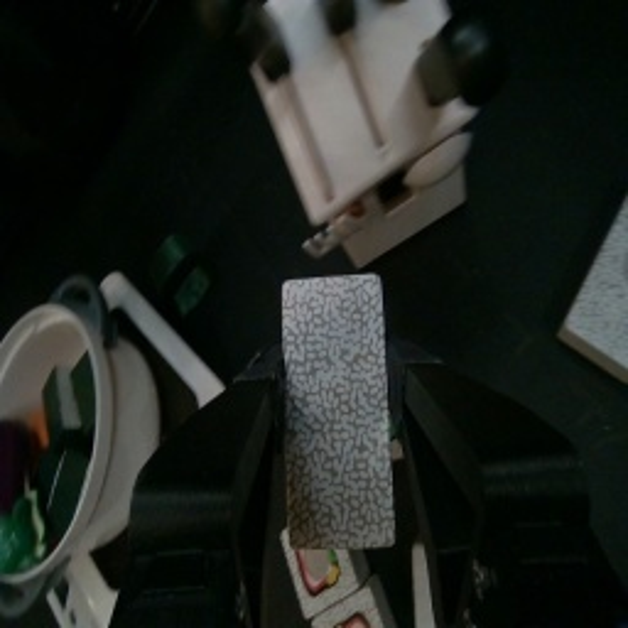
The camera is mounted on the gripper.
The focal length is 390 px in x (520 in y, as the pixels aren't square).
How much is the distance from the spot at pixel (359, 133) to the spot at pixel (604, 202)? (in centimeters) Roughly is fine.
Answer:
Estimated: 15 cm.
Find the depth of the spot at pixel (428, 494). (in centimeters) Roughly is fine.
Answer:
That's 11 cm.
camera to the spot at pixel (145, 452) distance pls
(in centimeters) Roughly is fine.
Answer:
I'd estimate 25 cm.
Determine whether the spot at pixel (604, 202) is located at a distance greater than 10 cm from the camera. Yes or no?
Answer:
Yes.
